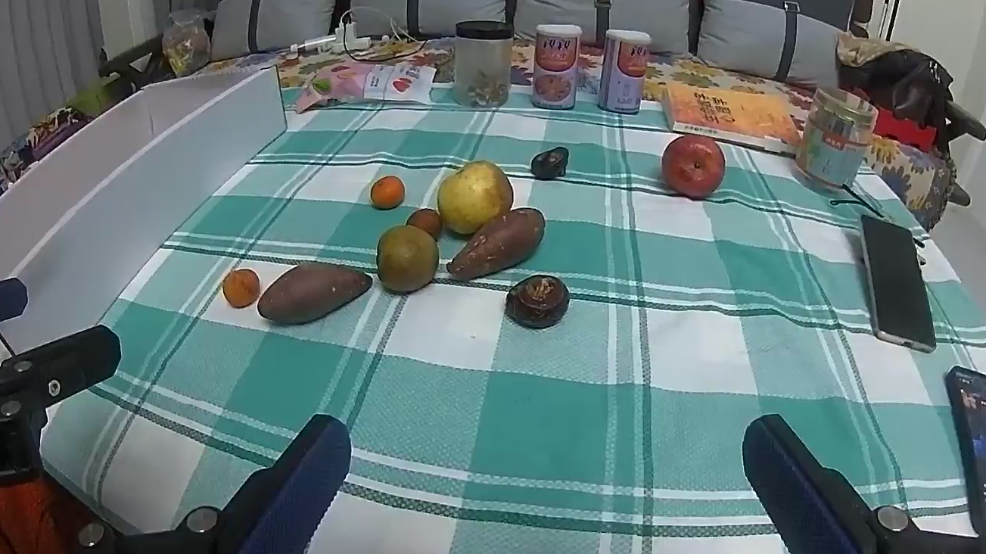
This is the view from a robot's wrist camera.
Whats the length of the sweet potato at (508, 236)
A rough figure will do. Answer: Around 0.09 m long.
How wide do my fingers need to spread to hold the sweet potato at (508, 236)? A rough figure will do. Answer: My estimate is 0.04 m.
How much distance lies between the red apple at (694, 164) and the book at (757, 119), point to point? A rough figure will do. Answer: Approximately 0.27 m.
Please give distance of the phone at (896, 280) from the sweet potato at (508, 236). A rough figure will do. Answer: It comes to 0.37 m.
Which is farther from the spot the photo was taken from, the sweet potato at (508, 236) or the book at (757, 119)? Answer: The book is further away.
